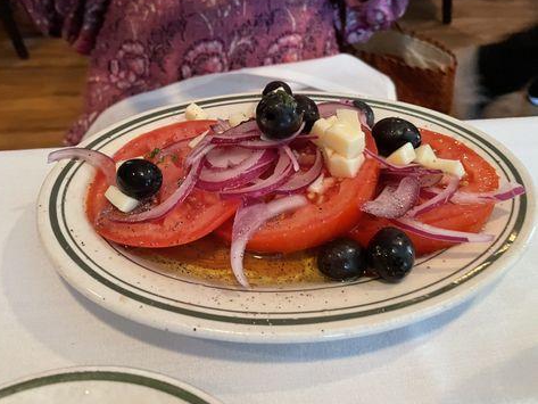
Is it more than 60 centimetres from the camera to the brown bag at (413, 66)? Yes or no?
Yes.
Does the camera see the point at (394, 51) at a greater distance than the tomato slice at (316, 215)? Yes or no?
Yes.
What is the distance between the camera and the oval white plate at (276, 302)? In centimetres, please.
Roughly 50.3 centimetres.
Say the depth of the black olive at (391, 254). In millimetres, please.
Roughly 512 millimetres.
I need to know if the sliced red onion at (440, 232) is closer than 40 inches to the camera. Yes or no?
Yes.
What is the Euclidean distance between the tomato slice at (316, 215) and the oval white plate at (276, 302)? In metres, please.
Roughly 0.061 metres.
